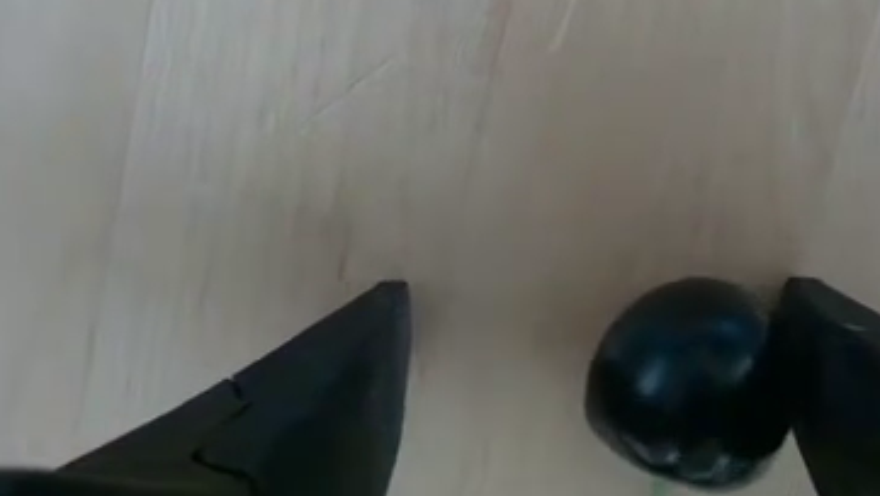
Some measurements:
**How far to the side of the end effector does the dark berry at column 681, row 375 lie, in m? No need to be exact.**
right by 0.01 meters

